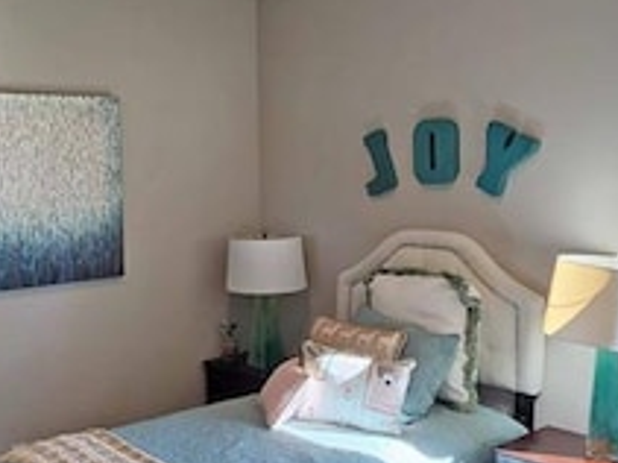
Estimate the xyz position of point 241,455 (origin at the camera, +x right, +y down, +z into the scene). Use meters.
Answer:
(-0.22, 0.70, 2.50)

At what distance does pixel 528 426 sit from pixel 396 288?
2.27ft

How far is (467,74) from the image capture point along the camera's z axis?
3291 millimetres

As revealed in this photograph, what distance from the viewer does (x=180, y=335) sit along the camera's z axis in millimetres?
3879

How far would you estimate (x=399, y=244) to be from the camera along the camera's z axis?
11.5 feet

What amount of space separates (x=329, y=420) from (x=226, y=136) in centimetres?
169

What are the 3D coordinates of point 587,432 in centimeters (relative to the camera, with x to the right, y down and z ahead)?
(90, 67, 290)

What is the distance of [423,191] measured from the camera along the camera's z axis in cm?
347

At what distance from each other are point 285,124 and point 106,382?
152 cm

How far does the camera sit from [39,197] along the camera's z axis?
10.7ft

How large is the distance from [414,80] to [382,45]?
234mm

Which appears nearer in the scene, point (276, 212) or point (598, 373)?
point (598, 373)

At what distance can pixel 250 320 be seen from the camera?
4079 mm

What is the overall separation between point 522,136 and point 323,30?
1.13 meters

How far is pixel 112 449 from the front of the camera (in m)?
2.46

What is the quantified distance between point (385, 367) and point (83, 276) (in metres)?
1.38

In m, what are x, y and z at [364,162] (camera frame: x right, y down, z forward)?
(0.22, -0.30, 3.69)

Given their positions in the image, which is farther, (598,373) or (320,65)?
(320,65)

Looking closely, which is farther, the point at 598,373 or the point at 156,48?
the point at 156,48

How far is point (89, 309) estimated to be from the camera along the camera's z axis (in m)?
3.51

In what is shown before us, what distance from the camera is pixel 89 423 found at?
11.6 ft
